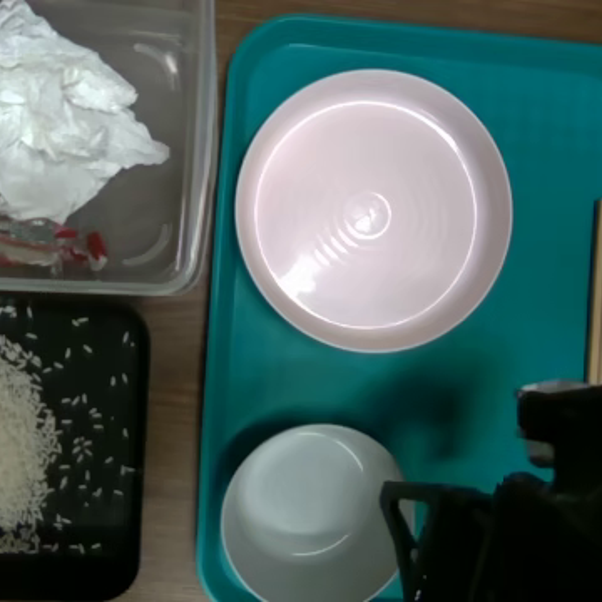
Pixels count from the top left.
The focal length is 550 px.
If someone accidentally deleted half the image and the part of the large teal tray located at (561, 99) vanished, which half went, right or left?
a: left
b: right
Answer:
b
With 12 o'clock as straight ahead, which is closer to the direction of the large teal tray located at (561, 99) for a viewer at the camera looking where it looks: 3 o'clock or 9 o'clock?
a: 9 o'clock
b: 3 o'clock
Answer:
b
